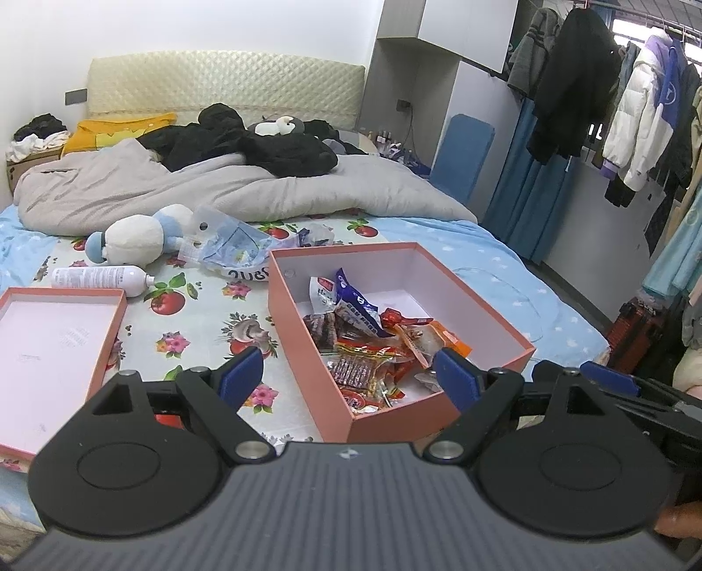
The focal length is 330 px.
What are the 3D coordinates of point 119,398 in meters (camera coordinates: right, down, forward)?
(-0.069, 0.037, 0.075)

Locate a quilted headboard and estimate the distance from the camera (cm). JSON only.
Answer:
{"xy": [228, 84], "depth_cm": 164.9}

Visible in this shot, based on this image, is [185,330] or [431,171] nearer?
[185,330]

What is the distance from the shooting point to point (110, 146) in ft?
4.037

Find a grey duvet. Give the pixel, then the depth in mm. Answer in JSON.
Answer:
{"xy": [176, 185], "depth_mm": 767}

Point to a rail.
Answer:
(635, 12)

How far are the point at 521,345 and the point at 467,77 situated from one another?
1.962 m

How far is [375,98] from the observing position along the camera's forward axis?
2.066 metres

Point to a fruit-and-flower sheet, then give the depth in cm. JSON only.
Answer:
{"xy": [202, 316], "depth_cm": 53.3}

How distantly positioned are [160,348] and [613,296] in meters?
2.513

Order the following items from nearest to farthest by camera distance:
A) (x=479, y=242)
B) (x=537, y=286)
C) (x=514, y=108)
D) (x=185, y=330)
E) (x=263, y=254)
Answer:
1. (x=185, y=330)
2. (x=263, y=254)
3. (x=537, y=286)
4. (x=479, y=242)
5. (x=514, y=108)

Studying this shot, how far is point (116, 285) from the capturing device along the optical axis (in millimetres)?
485

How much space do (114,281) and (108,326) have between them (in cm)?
8.5

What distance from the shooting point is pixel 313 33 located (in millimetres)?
1704

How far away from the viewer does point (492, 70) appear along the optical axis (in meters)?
1.734

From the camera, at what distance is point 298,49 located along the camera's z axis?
1.740 m

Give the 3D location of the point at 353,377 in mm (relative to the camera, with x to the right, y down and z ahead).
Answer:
(5, 143, 450)

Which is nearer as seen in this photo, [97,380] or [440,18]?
[97,380]

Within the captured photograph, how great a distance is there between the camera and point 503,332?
0.474 meters

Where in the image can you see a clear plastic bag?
[233,251]

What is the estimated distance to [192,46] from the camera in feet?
4.813

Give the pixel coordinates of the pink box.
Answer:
[443, 406]

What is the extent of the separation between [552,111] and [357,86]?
1308 mm
